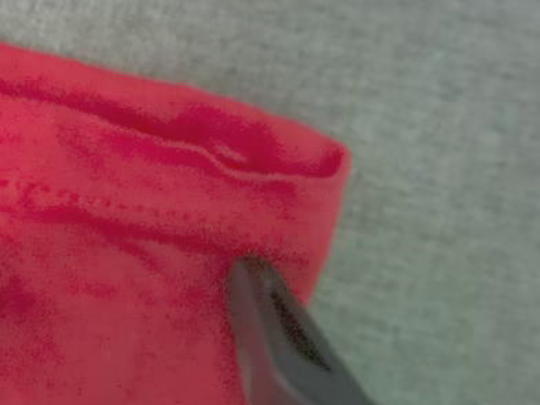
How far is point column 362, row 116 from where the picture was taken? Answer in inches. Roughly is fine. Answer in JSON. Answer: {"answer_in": 5}
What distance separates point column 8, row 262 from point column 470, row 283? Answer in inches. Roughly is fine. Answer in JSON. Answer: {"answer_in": 3}
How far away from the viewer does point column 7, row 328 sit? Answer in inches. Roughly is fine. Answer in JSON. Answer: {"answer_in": 4}
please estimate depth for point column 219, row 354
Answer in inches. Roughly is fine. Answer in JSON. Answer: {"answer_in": 4}
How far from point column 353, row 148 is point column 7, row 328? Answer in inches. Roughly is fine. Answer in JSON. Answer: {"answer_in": 3}
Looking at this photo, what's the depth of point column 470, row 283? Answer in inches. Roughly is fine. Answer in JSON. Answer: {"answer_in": 5}
